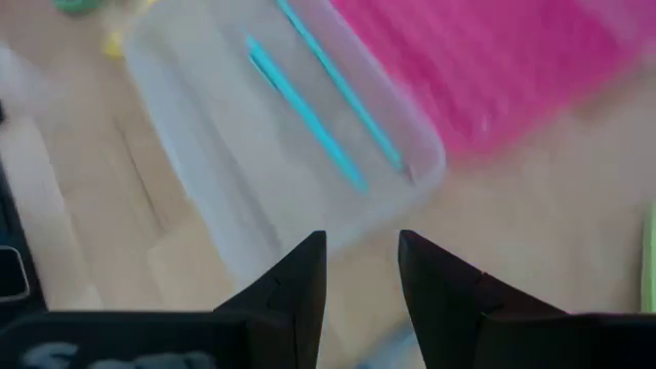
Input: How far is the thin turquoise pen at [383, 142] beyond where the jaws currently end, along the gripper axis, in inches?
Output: 4.2 in.
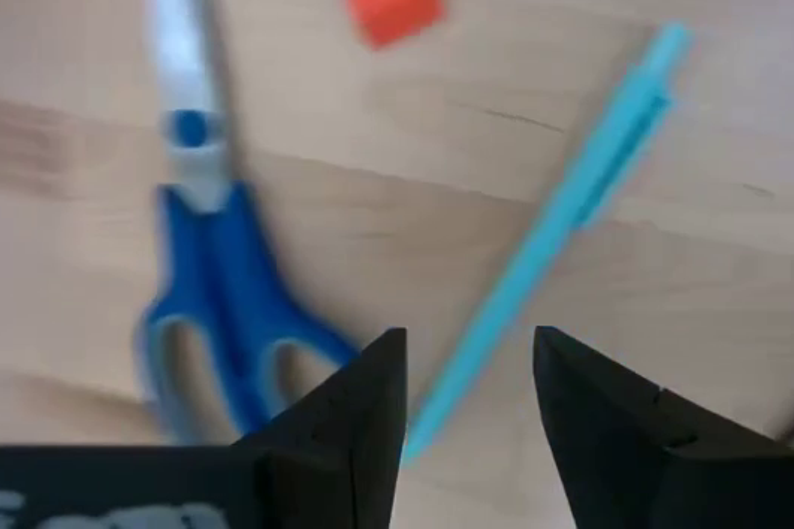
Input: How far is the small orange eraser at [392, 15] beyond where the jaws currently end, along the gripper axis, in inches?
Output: 1.3 in.
